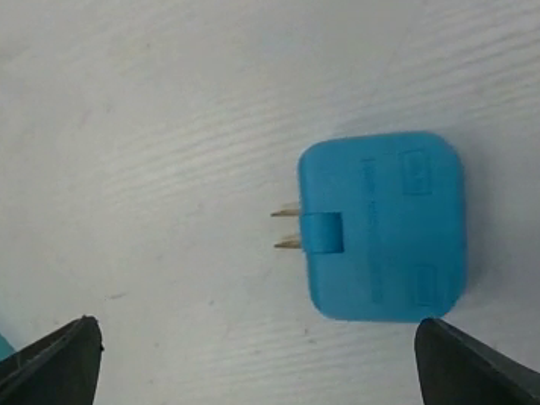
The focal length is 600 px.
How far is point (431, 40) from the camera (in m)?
0.20
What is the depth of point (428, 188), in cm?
19.1
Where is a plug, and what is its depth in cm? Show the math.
Position in the image: (379, 214)
Endpoints: (365, 137), (373, 320)
Size in the image = √((373 - 365)² + (320 - 137)²) = 183 px
Actual size ≈ 6.3 cm
Depth = focal length × actual size / size in the image = 600 × 6.3 / 183 = 20.7 cm
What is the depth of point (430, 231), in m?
0.19
